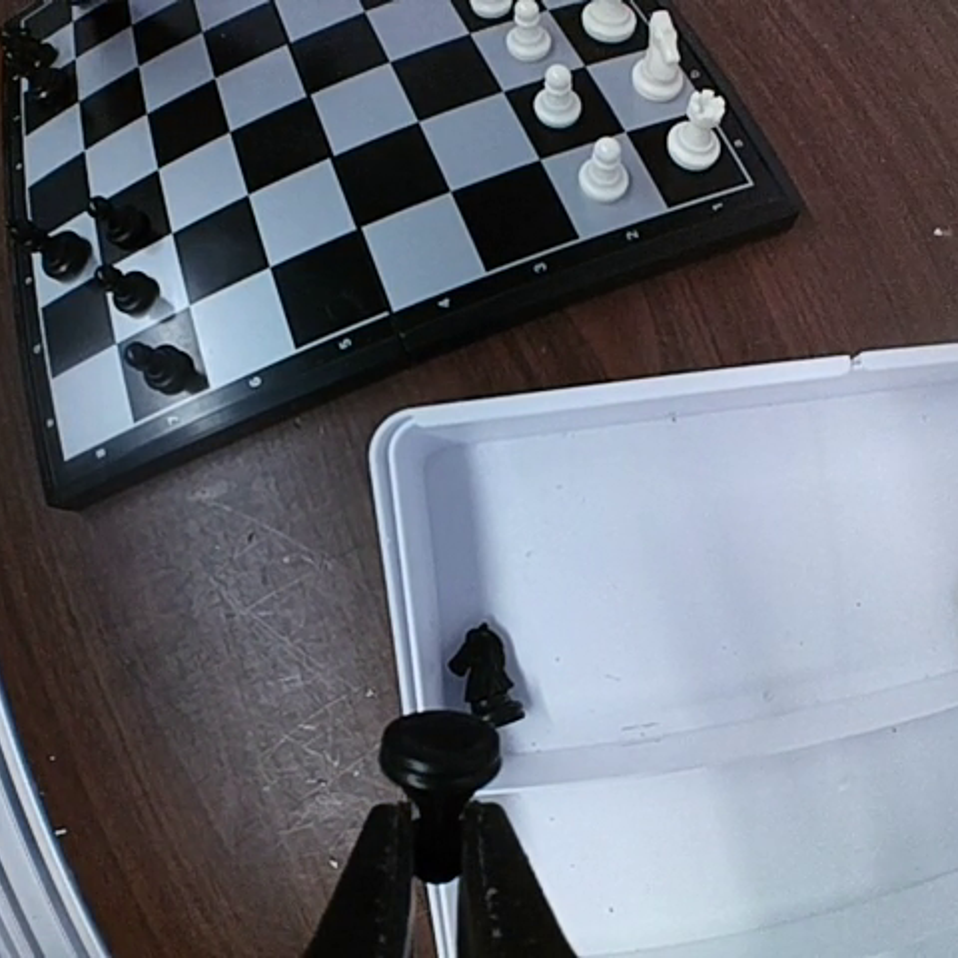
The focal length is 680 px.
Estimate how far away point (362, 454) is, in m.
0.22
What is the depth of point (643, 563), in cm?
19.8
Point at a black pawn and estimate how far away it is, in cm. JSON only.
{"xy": [440, 759], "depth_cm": 7.8}
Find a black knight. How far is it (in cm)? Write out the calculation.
Position in the image: (481, 675)
Edge pixels: (467, 635), (510, 723)
Size in pixels = √((510 - 467)² + (723 - 635)²) = 98 px
Real size ≈ 2.9 cm
Distance from the camera = focal length × real size / size in pixels = 680 × 2.9 / 98 = 20.1 cm
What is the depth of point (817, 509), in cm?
19.0
